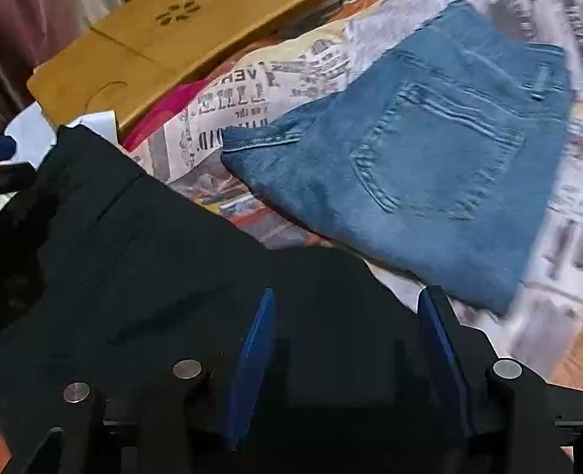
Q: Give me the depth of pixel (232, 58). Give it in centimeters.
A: Roughly 49.2 cm.
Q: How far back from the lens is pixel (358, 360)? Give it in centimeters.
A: That's 17.7 cm.
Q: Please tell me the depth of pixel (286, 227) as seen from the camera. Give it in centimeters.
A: Roughly 29.7 cm from the viewpoint.
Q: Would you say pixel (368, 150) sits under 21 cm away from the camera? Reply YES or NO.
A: NO.
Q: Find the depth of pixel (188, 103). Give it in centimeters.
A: 31.0 cm, roughly.
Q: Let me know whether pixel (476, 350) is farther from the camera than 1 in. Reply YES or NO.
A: YES.
